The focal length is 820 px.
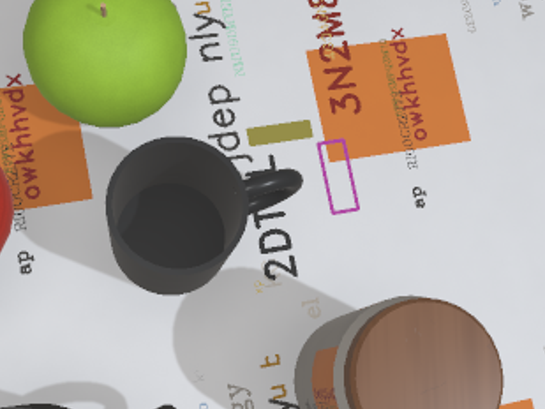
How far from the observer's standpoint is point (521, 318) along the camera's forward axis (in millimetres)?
484

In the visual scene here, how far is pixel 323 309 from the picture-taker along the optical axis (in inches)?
18.36

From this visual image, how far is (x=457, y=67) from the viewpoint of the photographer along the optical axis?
51.3 cm

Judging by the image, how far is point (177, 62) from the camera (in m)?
0.426
